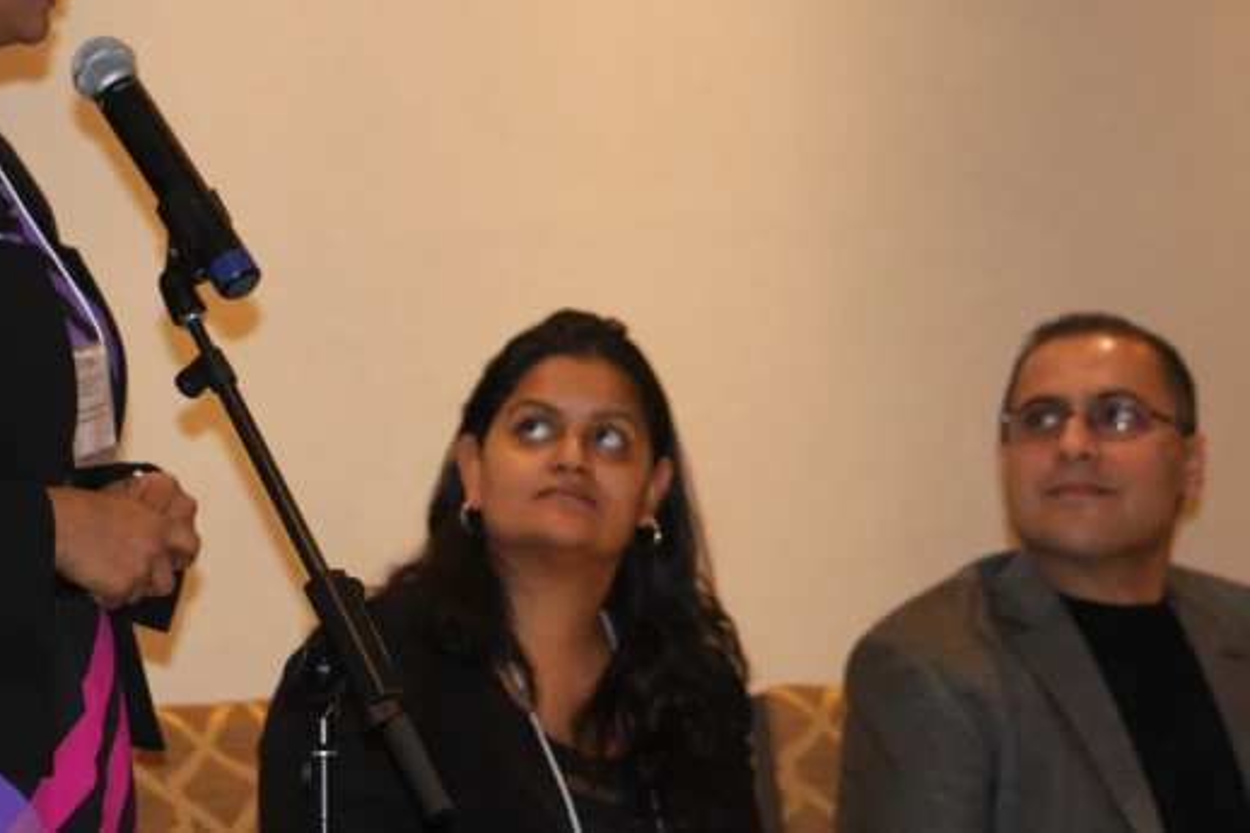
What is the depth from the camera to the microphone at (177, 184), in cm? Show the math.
Opposite edges: (86, 41), (240, 298)
Actual span parallel to the image plane: about 19.4 cm
Apparent span = sqrt((240 - 86)^2 + (298 - 41)^2) = 300 px
Focal length: about 5650 px
Depth = focal length * actual span / apparent span = 5650 * 19.4 / 300 = 365.4 cm
